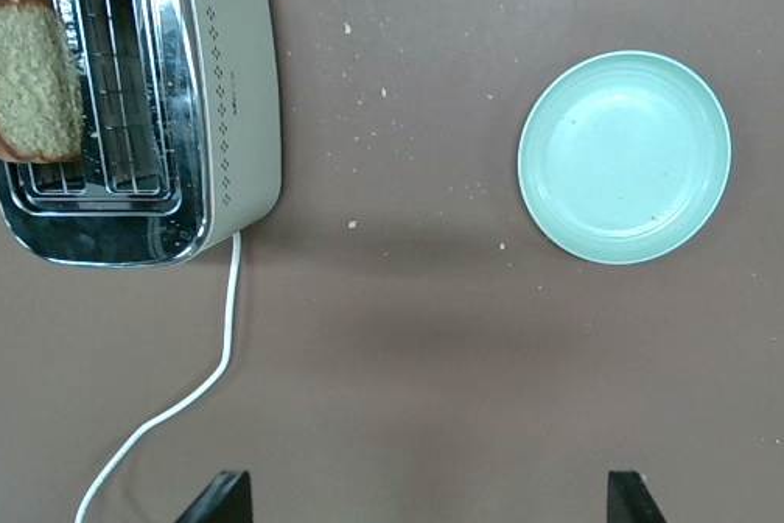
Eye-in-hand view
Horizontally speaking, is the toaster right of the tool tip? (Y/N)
N.

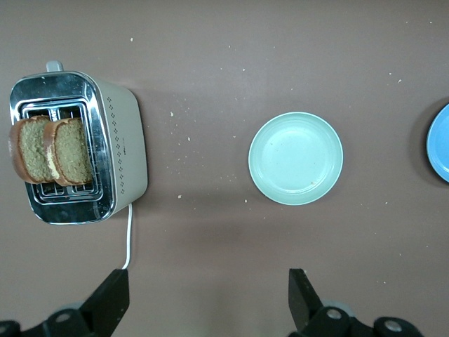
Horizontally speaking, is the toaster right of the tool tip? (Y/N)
N.

